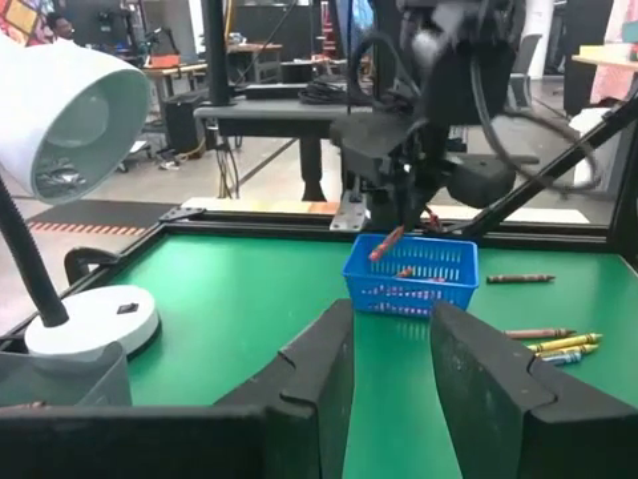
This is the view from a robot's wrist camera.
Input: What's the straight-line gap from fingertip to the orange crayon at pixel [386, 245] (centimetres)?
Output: Something like 43.3 cm.
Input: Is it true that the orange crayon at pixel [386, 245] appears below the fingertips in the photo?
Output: No.
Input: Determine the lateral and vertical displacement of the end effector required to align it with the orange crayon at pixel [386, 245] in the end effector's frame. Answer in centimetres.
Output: Shift 2.7 cm to the right and 13.1 cm down.
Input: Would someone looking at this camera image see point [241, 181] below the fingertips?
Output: No.
